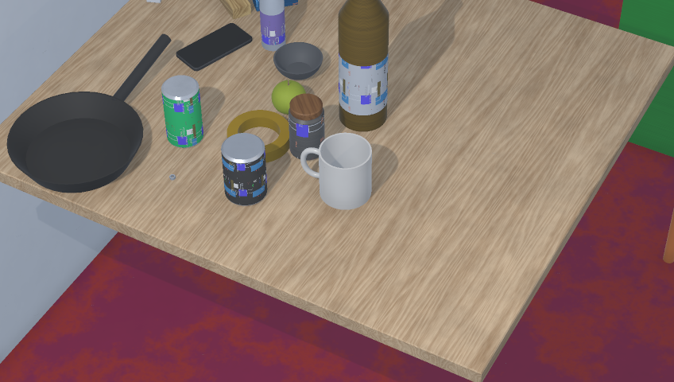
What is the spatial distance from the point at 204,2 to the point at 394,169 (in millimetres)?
601

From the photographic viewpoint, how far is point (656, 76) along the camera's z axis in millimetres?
2832

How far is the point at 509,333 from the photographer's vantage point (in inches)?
95.11

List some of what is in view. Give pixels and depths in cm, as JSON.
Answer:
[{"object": "pan", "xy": [81, 134], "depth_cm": 272.4}, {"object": "can", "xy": [182, 111], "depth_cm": 263.5}]

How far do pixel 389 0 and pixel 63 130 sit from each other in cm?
70.8

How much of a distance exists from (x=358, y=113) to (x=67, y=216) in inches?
42.94

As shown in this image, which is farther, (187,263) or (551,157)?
(187,263)

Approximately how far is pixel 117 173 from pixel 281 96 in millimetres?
332

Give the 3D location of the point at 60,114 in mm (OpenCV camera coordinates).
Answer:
(-505, -138, 2745)

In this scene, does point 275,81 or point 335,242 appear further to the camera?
point 275,81

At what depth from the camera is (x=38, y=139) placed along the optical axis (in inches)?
106.93

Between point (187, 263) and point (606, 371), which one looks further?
point (187, 263)

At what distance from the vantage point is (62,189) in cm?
260.5

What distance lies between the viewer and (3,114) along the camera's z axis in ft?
10.35

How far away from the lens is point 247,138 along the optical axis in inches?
100.72

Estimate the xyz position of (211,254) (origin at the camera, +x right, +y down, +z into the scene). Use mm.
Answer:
(-209, 106, 2521)

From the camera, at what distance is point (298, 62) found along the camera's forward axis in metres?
2.86

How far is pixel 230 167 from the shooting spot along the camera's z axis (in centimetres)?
253.8
